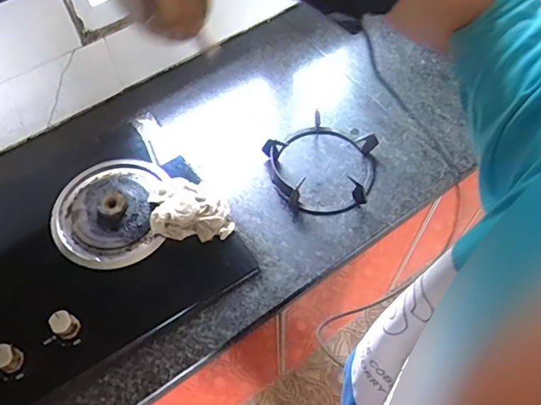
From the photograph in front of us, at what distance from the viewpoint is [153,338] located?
30.54 inches

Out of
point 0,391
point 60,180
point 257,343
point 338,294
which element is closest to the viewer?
point 0,391

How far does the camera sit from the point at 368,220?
2.821 ft

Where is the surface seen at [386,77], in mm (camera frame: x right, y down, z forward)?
(251, -271, 1058)

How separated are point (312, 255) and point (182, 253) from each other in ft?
0.744

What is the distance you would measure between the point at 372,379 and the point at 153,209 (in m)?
0.539

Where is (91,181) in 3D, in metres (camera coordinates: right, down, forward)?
(-0.337, -0.039, 0.916)

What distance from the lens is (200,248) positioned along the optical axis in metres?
0.847

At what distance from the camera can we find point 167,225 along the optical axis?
2.744 ft

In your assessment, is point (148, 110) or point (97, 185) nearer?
point (97, 185)

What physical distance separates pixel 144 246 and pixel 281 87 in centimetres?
45.7

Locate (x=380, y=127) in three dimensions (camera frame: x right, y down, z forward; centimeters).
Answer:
(21.6, -14.9, 96.0)

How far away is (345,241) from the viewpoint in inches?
33.42

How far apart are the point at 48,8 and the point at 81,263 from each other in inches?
17.13

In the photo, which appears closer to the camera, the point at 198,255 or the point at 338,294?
the point at 198,255

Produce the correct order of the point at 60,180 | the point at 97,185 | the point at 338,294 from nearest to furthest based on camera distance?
the point at 97,185 → the point at 60,180 → the point at 338,294

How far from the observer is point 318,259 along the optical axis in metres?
0.835

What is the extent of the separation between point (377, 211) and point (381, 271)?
76.0 centimetres

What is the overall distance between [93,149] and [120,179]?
141mm

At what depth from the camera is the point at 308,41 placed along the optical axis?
108.9 cm

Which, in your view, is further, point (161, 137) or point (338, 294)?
point (338, 294)

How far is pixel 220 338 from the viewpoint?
77.3 cm

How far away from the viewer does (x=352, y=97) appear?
3.310 ft
